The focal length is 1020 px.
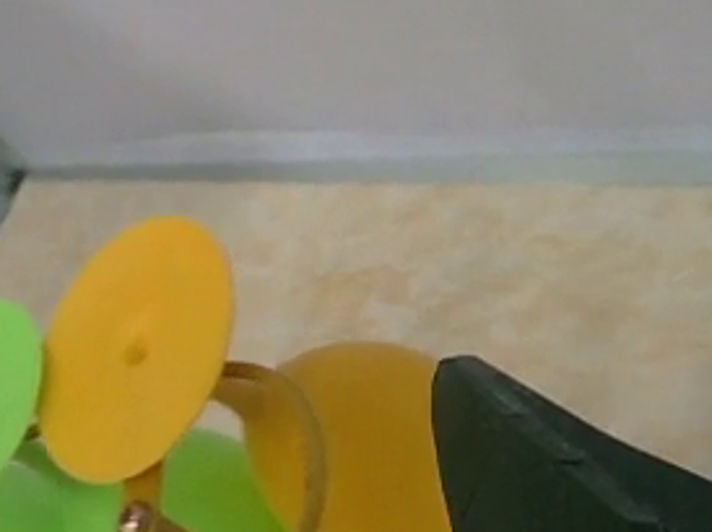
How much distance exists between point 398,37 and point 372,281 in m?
0.16

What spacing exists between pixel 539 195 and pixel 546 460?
22.36 inches

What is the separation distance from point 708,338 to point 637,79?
15.3cm

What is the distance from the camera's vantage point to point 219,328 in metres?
0.25

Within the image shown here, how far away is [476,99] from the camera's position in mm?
680

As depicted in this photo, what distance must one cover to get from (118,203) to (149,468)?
651mm

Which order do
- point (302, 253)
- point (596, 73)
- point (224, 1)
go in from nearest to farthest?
point (596, 73), point (224, 1), point (302, 253)

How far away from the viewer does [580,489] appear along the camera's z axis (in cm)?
9.5

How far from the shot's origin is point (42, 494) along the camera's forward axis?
0.39m

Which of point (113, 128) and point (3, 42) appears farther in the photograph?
point (113, 128)

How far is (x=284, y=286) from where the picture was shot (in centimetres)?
72.7

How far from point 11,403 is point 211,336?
0.241ft

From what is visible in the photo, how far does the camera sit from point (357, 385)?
0.32 m

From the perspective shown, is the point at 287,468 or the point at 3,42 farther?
the point at 3,42

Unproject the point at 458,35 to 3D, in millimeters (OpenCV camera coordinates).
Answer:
(60, -139, 622)

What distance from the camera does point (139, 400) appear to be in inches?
10.30

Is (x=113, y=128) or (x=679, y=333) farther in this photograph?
(x=113, y=128)

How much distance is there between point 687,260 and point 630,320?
1.77 inches

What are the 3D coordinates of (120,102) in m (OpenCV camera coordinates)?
(-0.200, -0.140, 0.847)

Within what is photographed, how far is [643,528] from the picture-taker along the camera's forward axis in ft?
0.28

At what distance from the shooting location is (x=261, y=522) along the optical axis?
36.2cm

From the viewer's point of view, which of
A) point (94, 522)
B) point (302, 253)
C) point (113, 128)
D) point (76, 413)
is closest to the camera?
point (76, 413)

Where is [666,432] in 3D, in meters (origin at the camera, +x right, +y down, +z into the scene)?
(0.154, 0.083, 0.547)
